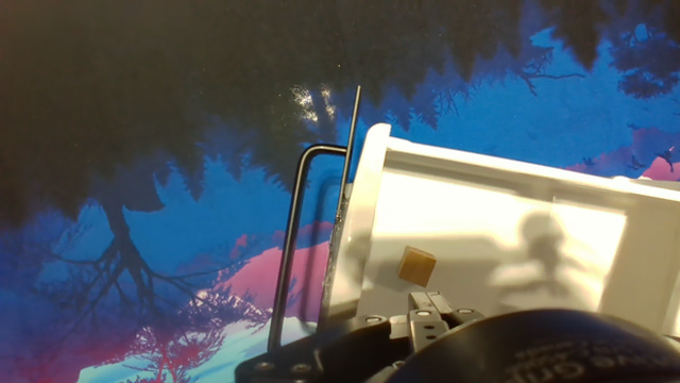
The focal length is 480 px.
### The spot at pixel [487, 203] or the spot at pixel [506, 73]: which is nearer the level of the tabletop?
spot at pixel [506, 73]

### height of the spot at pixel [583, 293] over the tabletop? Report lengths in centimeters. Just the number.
10.3

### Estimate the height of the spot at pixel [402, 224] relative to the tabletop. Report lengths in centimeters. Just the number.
10.6

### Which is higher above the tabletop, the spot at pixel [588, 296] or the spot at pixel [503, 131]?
spot at pixel [588, 296]

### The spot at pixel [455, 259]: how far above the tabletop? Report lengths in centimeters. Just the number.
10.7

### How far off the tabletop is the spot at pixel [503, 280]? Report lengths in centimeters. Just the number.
10.5

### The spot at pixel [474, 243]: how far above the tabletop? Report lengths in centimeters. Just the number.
10.5

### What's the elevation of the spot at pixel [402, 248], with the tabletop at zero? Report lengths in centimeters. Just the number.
10.7

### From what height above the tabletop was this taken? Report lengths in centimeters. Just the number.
42.7

